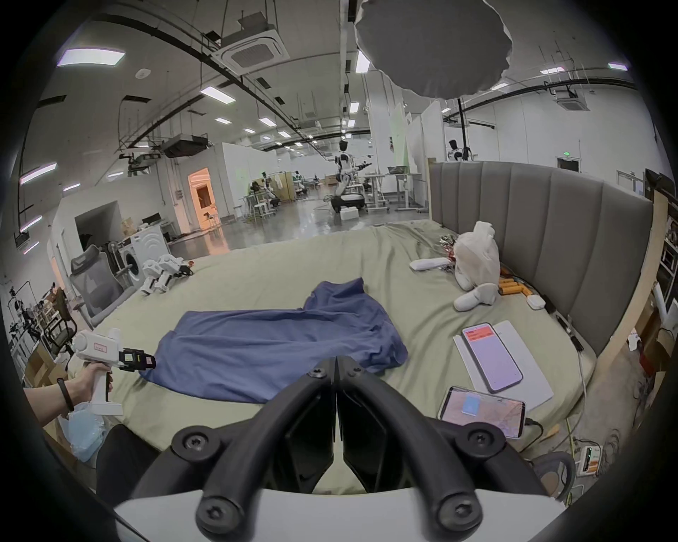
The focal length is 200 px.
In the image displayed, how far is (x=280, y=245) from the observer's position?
1.13 metres

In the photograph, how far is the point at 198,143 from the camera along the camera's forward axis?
4877mm

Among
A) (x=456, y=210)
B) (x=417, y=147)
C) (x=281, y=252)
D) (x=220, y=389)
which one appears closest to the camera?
(x=220, y=389)

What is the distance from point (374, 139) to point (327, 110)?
277.4cm

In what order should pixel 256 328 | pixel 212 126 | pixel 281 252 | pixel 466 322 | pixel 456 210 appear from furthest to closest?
pixel 212 126, pixel 281 252, pixel 456 210, pixel 256 328, pixel 466 322

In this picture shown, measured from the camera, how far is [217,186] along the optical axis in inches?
232.12

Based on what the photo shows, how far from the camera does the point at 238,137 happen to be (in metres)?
5.79

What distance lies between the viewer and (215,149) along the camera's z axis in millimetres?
5332

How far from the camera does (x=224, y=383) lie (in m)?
0.33

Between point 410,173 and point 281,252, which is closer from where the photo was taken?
point 281,252

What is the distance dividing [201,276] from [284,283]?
0.56 m

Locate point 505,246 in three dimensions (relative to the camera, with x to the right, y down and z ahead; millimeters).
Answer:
(564, -84, 529)

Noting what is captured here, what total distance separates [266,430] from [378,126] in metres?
6.43

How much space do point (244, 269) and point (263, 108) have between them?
7638mm

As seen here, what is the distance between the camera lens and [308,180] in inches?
259.67

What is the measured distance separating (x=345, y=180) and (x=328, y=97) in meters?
4.81

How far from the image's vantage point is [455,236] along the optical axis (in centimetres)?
81.4

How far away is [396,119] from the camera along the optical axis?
10.929 feet

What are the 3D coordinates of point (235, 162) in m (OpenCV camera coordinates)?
(-3.744, -3.929, 5.948)

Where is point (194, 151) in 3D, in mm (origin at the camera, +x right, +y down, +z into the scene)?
(-5210, -4339, 5128)

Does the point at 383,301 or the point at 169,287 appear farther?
the point at 169,287

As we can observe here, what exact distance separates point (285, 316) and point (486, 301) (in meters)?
0.52

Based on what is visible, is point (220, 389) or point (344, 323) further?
point (344, 323)
